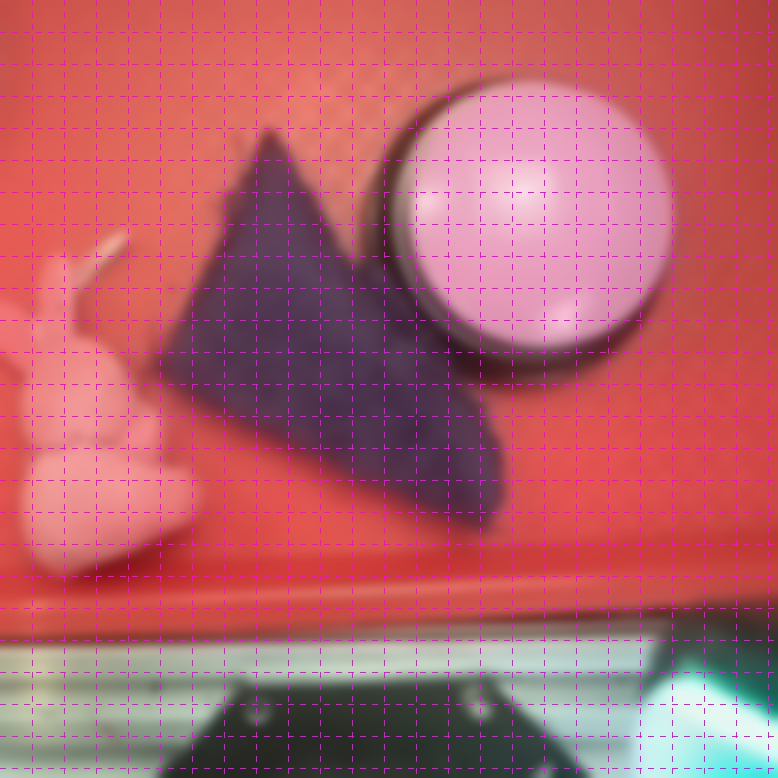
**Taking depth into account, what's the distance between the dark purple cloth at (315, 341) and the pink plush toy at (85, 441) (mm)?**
69

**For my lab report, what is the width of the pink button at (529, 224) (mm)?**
78

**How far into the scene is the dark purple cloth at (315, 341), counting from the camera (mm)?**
279

